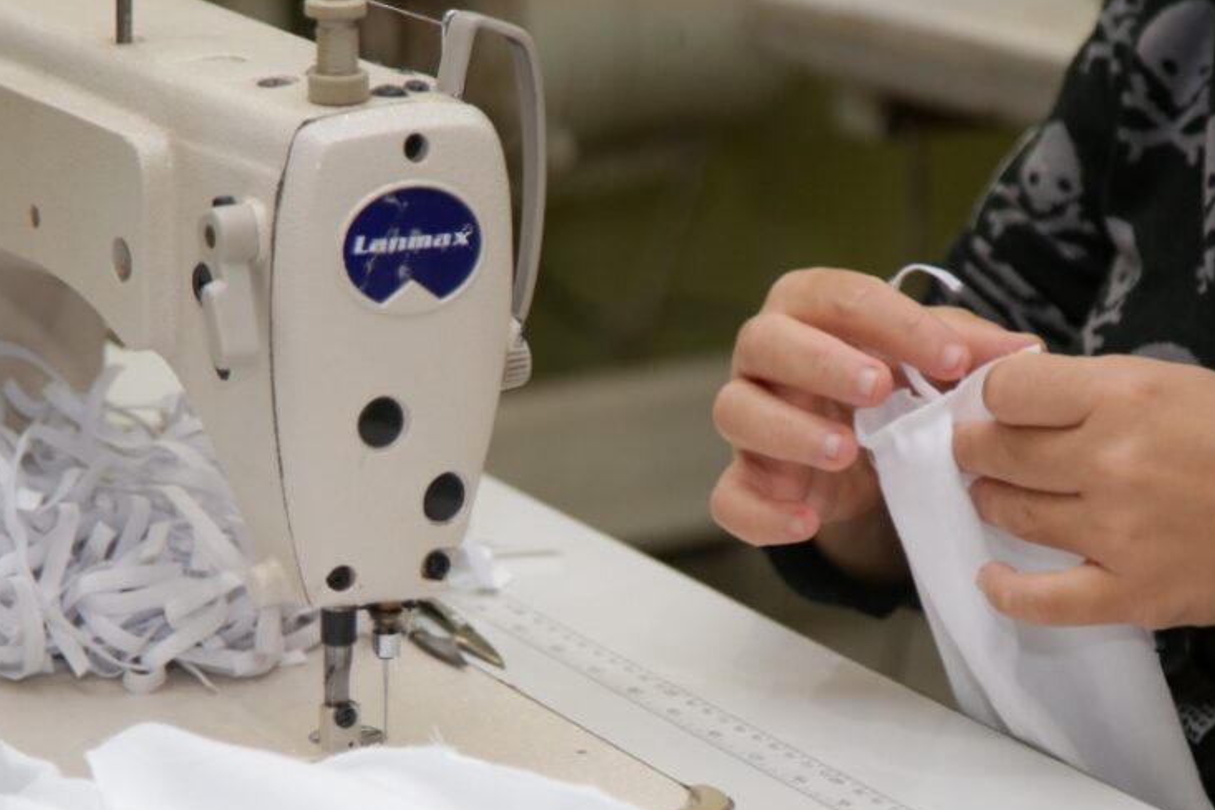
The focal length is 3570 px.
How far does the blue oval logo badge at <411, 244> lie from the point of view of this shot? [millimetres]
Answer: 1173 millimetres.
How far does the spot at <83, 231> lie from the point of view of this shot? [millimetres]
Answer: 1249 millimetres.
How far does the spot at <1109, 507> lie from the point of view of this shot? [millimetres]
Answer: 1244 millimetres.
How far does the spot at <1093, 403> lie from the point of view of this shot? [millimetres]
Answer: 1246 millimetres.
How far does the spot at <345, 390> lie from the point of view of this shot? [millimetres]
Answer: 1183 millimetres.
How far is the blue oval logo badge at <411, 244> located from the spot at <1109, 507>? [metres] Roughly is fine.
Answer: 0.26 metres.
